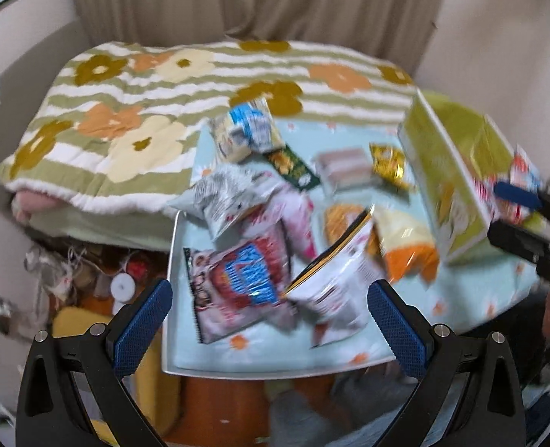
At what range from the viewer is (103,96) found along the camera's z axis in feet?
2.232

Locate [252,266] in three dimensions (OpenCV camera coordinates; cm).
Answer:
(-2.4, 4.5, 24.2)

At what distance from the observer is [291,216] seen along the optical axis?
0.291 meters

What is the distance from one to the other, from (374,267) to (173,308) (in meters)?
0.239

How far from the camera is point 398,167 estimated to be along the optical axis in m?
0.358

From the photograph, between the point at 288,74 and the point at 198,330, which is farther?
the point at 288,74

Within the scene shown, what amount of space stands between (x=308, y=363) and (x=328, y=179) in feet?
0.893

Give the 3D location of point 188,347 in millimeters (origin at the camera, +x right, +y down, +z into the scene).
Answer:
(-105, 153, 247)

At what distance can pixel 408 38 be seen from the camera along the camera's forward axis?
0.993 m

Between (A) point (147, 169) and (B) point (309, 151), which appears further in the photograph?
(A) point (147, 169)

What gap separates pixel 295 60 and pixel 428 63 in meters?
0.936

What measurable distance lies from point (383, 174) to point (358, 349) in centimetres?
27.5

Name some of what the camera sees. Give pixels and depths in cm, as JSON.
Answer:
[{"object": "flowered striped quilt", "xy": [137, 106], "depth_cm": 73.6}, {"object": "white bag", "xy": [339, 285], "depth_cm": 21.2}, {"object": "green cardboard box", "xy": [458, 178], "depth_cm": 27.9}, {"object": "orange floor", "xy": [213, 412], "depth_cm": 74.8}, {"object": "red-and-blue bag", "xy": [244, 282], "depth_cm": 23.4}, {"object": "light blue flowered cloth", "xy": [294, 356], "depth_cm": 25.7}]

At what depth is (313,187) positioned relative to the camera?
1.248 ft

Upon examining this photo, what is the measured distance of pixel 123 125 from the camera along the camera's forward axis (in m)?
0.658

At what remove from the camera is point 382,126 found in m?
0.783

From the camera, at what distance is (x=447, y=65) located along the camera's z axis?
2.840 feet

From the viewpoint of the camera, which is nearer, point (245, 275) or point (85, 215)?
point (245, 275)
